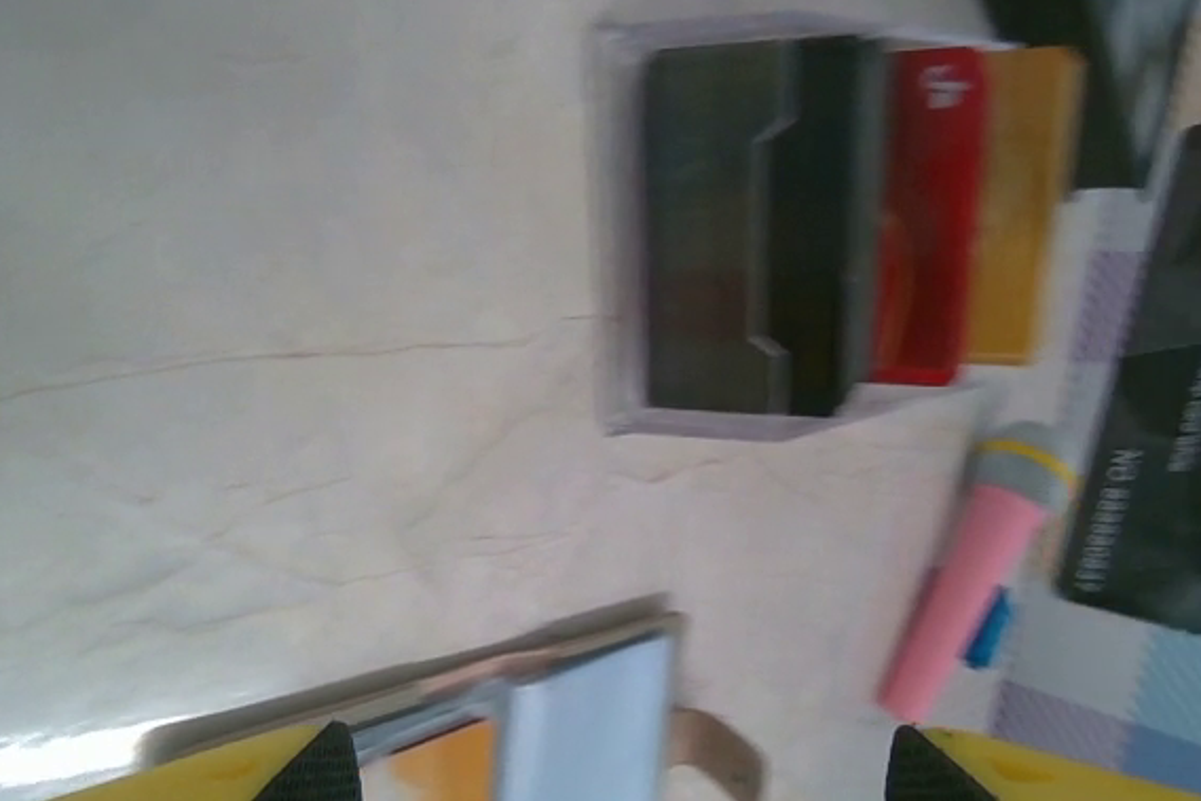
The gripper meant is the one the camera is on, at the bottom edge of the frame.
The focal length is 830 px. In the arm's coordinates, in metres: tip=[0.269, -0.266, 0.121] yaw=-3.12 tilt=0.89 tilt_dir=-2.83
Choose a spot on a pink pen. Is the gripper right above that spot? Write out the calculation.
Pink pen: pixel (1024, 476)
Spot straight below the gripper: (204, 561)
Error right in the picture ≈ 0.395 m
Error up in the picture ≈ -0.056 m (measured in the arm's xy plane; from this camera angle, the point appears above the landing spot)
Picture right, in the arm's axes = (cos(yaw), sin(yaw)) = (cos(-3.12), sin(-3.12)) = (-1.000, -0.022)
Picture up, in the arm's axes = (-sin(yaw), cos(yaw)) = (0.022, -1.000)
Move = error right × picture right + error up × picture up = 0.395 × (-1.000, -0.022) + (-0.056) × (0.022, -1.000) = (-0.396, 0.047) m
Target = tip + move = (0.269, -0.266) + (-0.396, 0.047) = (-0.127, -0.219) m
Distance to move = √((-0.396)² + 0.047²) = 0.399 m
Lined up (within 0.02 m)? 0.399 ≥ 0.02, so no
